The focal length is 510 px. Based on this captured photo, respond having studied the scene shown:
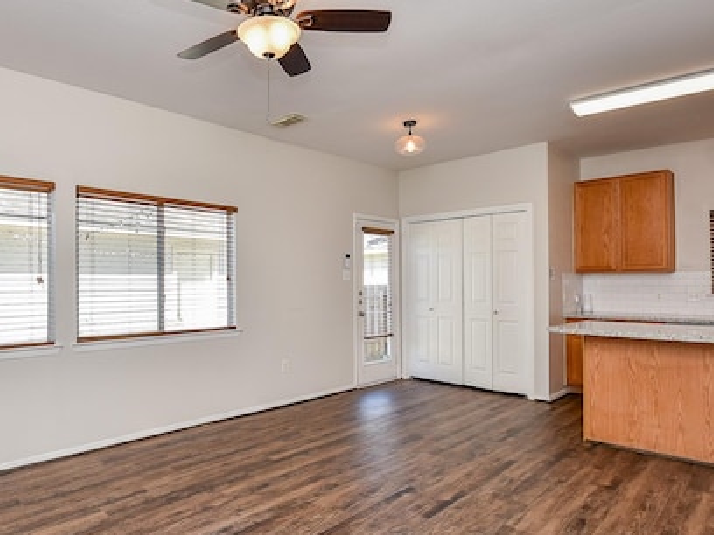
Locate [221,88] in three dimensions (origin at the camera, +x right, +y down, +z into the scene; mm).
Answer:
(-1057, -1382, 3887)

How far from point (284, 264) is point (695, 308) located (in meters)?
4.49

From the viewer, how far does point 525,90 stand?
4220mm

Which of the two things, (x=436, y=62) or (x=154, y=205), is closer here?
(x=436, y=62)

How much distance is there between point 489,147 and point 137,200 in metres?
3.84

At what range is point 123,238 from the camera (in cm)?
407

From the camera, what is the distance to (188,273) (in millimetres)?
4528

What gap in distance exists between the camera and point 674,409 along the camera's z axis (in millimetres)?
4091

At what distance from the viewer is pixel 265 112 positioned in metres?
4.50

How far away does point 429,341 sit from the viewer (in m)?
6.76

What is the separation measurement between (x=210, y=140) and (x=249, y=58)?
1.47 meters

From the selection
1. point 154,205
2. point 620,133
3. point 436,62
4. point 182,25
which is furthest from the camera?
point 620,133

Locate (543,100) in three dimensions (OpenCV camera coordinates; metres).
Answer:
(1.50, -1.37, 4.48)

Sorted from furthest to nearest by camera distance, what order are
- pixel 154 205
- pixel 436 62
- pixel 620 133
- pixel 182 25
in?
pixel 620 133
pixel 154 205
pixel 436 62
pixel 182 25

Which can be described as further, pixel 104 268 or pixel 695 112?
pixel 695 112

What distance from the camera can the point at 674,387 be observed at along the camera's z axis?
4104mm

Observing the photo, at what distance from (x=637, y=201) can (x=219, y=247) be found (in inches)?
182

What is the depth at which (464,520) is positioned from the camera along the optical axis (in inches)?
114

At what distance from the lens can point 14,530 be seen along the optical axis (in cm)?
252

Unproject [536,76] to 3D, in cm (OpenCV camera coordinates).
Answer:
(127, -139, 395)

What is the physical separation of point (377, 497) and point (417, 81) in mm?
2913

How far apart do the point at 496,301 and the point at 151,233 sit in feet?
12.8

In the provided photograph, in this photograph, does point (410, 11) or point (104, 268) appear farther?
point (104, 268)
